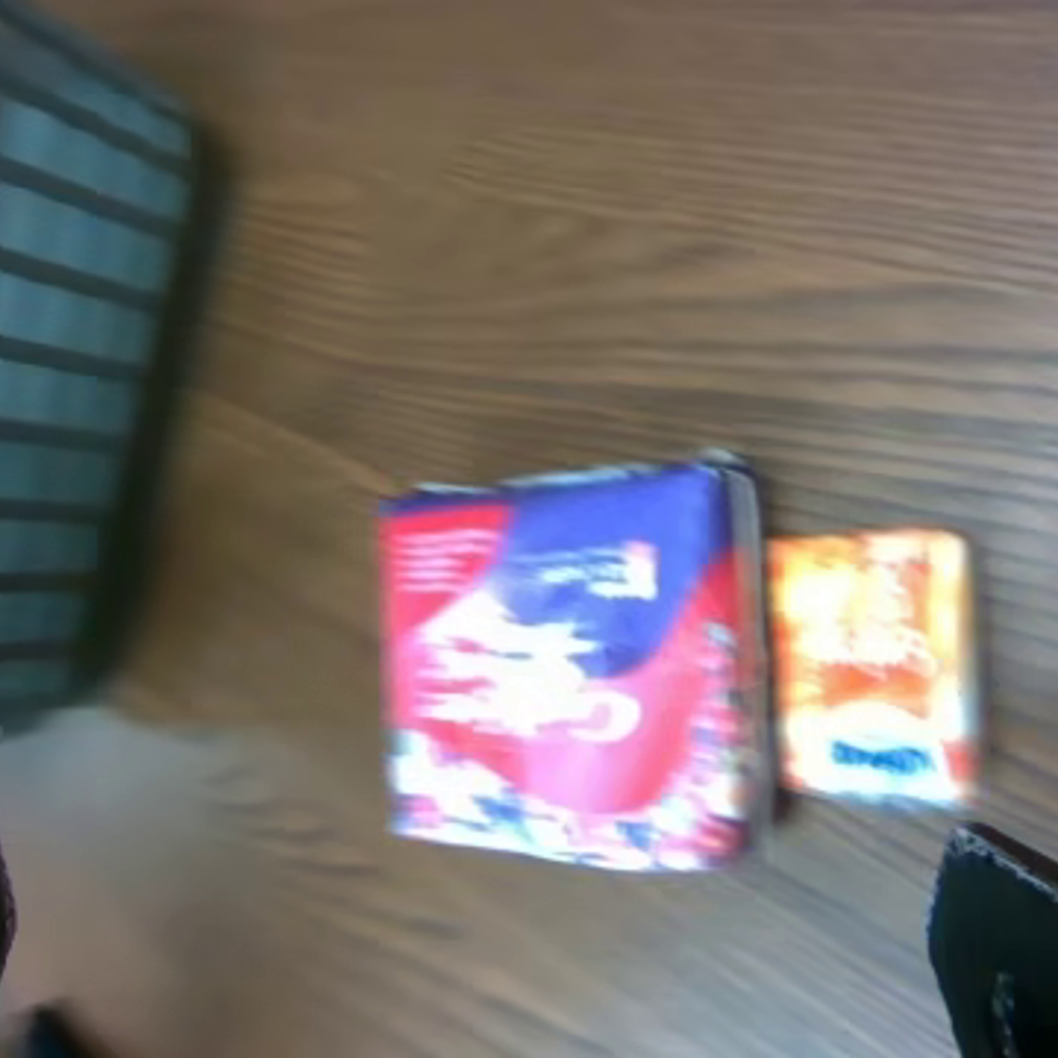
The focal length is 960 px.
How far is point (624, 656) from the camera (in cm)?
28.2
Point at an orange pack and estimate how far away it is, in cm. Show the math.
Position in the image: (874, 642)
Endpoints: (868, 534), (881, 798)
Size in pixels = √((881 − 868)² + (798 − 534)²) = 264 px
True size ≈ 7.4 cm
Depth = focal length × true size / size in pixels = 960 × 7.4 / 264 = 26.9 cm
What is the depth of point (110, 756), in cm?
53.3
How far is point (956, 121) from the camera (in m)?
0.294
